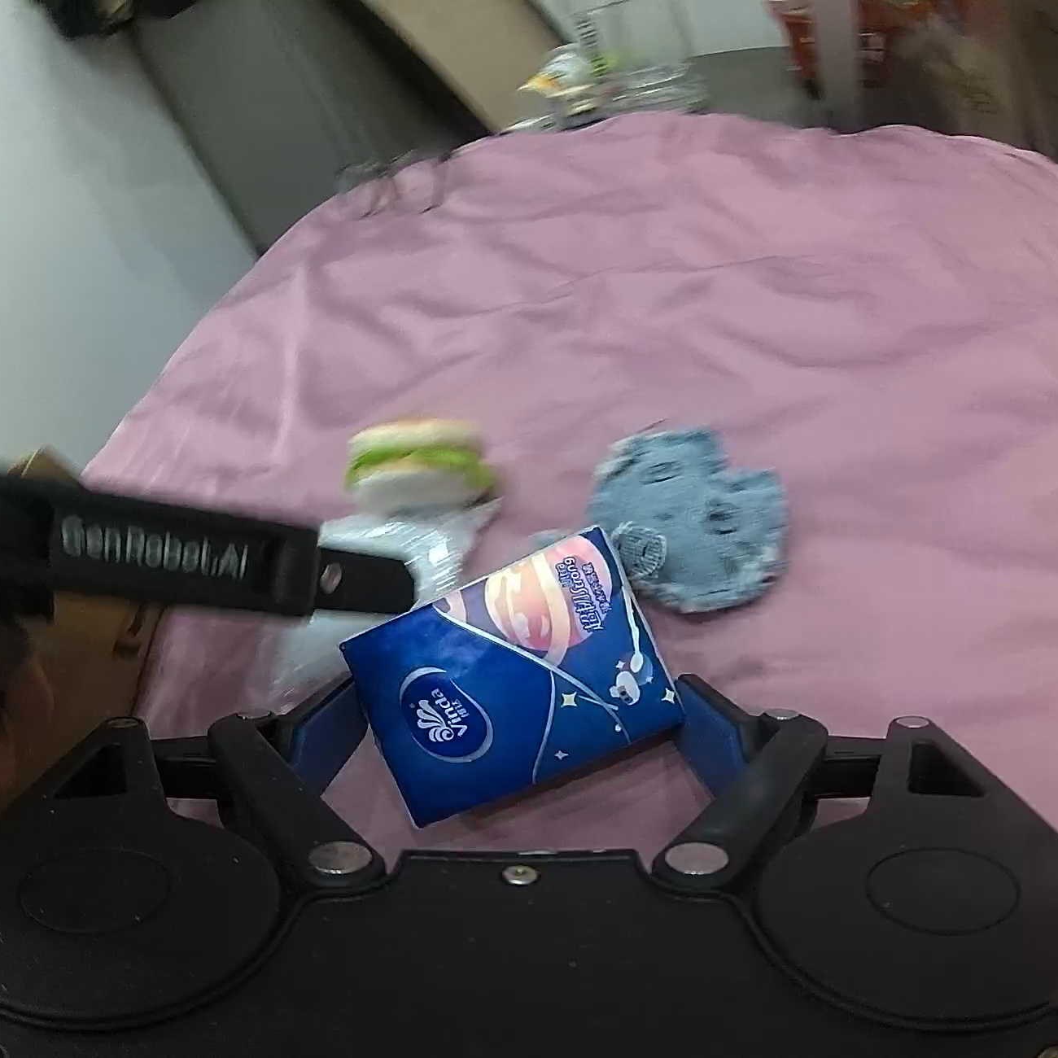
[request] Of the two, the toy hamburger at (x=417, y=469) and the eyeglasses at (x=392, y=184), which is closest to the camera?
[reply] The toy hamburger.
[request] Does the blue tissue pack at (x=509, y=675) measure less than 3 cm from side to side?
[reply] No.
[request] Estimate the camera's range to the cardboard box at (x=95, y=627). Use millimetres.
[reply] Roughly 218 mm.
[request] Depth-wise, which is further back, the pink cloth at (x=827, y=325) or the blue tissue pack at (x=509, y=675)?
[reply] The pink cloth.
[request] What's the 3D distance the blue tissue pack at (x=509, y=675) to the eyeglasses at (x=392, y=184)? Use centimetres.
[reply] Roughly 45.6 cm.
